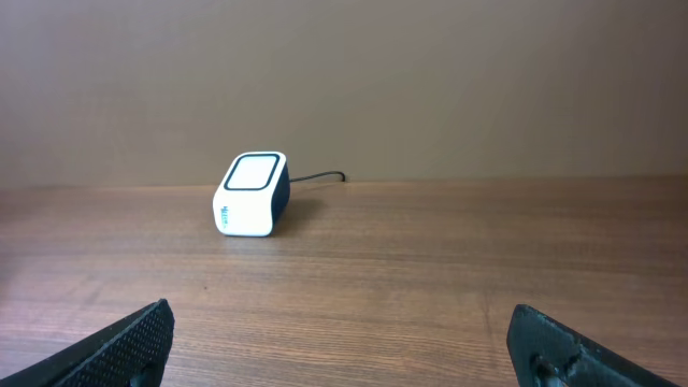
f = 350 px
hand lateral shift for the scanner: 0.12 metres left.
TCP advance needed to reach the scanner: 0.37 metres.
